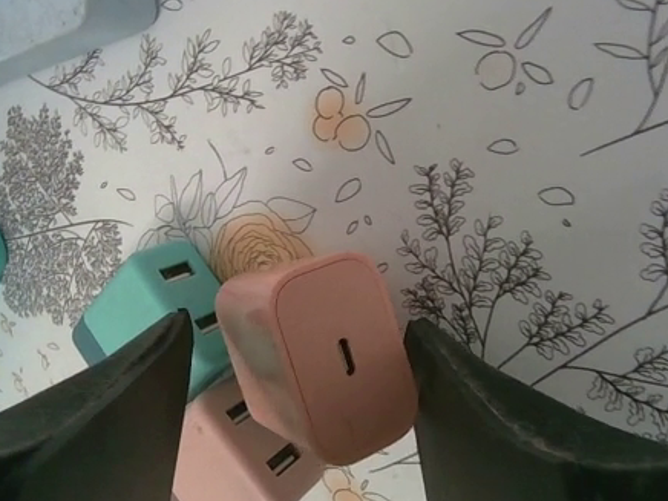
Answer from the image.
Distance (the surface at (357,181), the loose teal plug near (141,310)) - 7.0 centimeters.
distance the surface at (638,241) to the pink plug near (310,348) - 6.8 centimeters.
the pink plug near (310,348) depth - 11.9 centimeters.
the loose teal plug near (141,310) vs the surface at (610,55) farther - The loose teal plug near (141,310).
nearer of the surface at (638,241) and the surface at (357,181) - The surface at (638,241).
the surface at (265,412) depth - 13.7 centimeters.
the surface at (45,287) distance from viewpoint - 23.7 centimeters.
